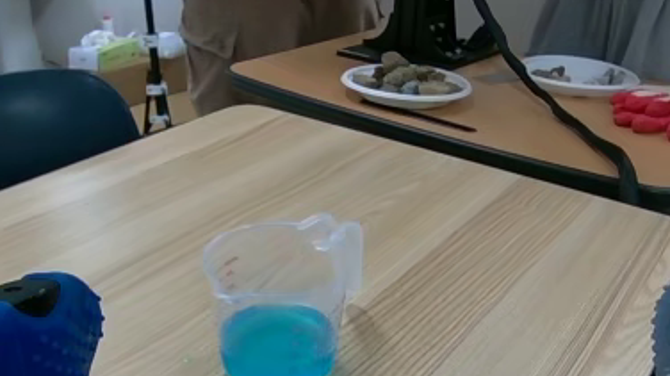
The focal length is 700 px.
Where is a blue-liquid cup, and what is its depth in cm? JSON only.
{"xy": [284, 277], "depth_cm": 48.1}
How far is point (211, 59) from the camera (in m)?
1.217
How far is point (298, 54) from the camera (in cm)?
114.7
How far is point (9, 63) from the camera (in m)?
2.379
